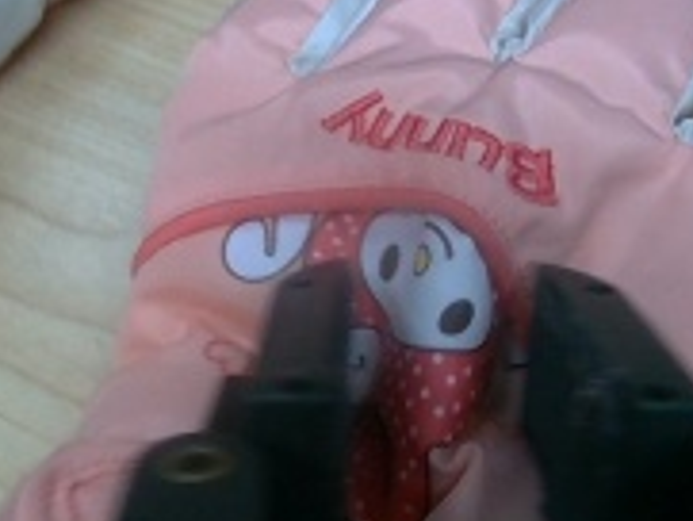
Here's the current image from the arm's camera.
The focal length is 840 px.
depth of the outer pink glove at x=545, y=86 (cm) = 12.0
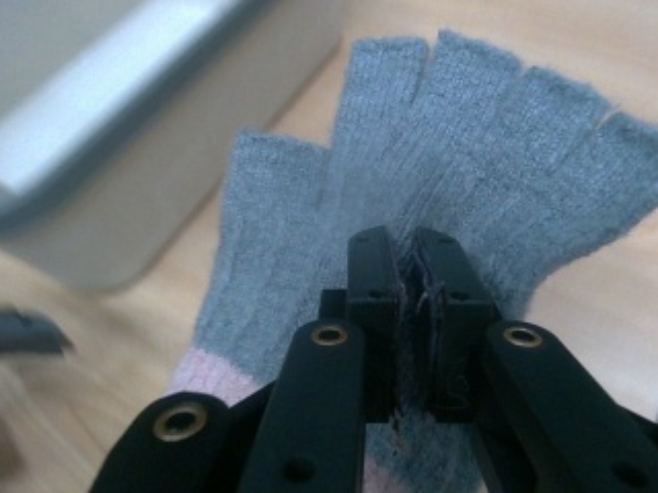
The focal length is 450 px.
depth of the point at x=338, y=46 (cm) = 31.9
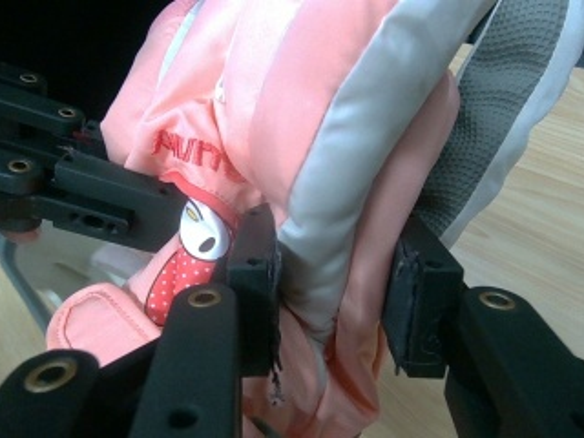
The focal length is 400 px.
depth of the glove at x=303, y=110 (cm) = 7.5
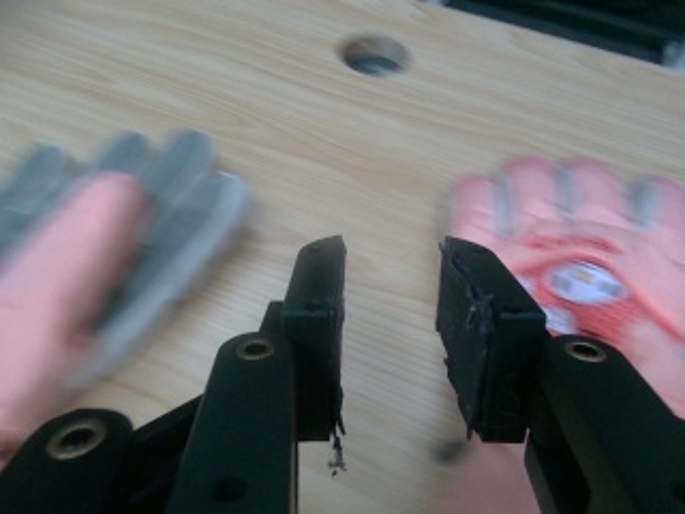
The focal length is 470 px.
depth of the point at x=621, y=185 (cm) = 21.3
